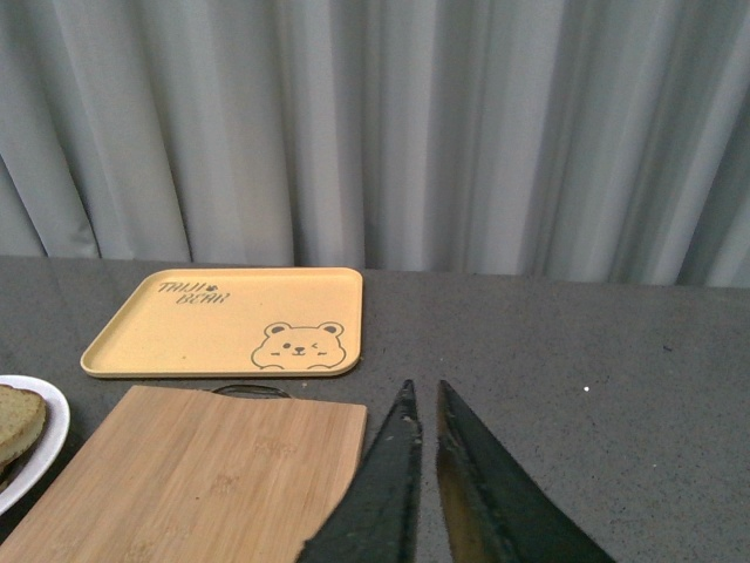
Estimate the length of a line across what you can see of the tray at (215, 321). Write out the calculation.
Actual size ~ 31.6 cm
Opposite edges: (108, 324), (359, 321)
Apparent size = sqrt((359 - 108)**2 + (324 - 321)**2) = 251 px
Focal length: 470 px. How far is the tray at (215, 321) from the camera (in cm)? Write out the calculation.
Depth = focal length * actual size / apparent size = 470 * 31.6 / 251 = 59.2 cm
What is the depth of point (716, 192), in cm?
63.9
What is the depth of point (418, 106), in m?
0.608
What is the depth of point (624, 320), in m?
0.601
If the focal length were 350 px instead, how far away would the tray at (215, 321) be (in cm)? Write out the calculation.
Depth = focal length * actual size / apparent size = 350 * 31.6 / 251 = 44.1 cm
